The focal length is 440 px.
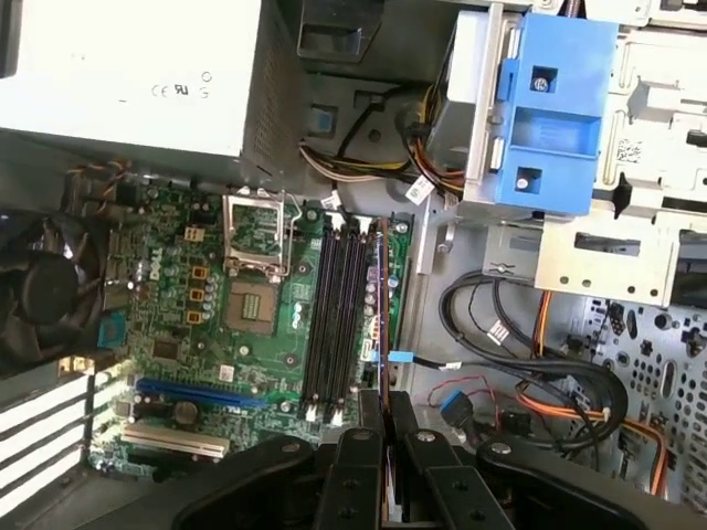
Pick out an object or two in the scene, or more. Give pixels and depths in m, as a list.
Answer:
- blue drive bracket [551,110]: 0.186 m
- green motherboard [200,332]: 0.360 m

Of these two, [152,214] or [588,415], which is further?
[152,214]

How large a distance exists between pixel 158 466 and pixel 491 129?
0.362 metres

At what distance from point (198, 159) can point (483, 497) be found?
215 millimetres

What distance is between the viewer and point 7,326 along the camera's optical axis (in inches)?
9.31

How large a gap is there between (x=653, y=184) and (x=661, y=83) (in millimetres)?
45

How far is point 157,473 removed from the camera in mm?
364

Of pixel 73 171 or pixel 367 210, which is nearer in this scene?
pixel 73 171

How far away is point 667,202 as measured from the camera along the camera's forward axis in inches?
7.63

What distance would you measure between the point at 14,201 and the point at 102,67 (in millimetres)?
106

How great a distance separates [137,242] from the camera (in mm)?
359

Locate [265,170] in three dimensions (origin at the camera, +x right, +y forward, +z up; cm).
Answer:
(-5.1, 25.3, 5.8)

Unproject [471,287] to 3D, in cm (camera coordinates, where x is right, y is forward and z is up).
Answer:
(9.6, 35.9, -1.5)

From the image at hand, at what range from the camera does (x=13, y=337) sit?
9.51 inches

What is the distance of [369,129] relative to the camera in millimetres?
353

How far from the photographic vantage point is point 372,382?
0.344 metres

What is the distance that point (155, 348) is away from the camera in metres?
0.362

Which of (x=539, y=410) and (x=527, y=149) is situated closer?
(x=527, y=149)
